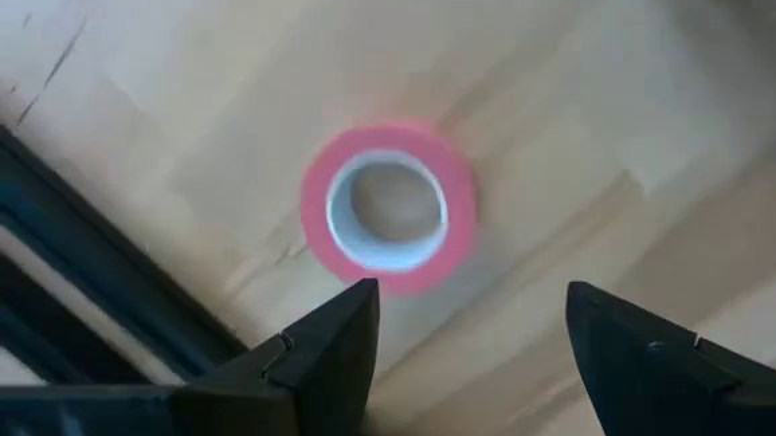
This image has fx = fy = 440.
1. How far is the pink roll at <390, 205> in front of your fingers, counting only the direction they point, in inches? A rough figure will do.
Looking down the gripper's axis, the fingertips are behind the pink roll at <390, 205> by 3 in.
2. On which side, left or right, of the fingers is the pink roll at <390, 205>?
With the gripper as reference, the pink roll at <390, 205> sits to the left.
